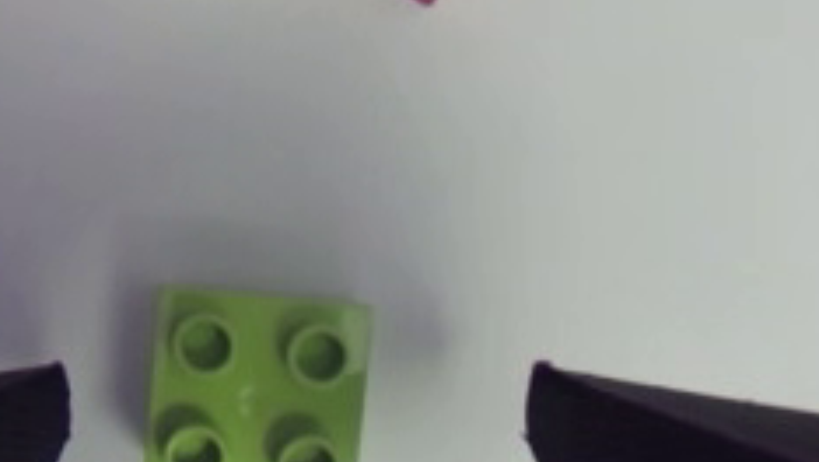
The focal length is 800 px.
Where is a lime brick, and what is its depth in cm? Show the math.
Pixel: (260, 393)
Endpoints: (150, 388), (363, 405)
Span in the image = √((363 − 150)² + (405 − 388)²) = 214 px
Real span ≈ 3.1 cm
Depth = focal length × real span ÷ span in the image = 800 × 3.1 ÷ 214 = 11.6 cm
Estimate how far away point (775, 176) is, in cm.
14.2
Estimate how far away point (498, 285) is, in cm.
13.5
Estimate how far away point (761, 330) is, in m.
0.138
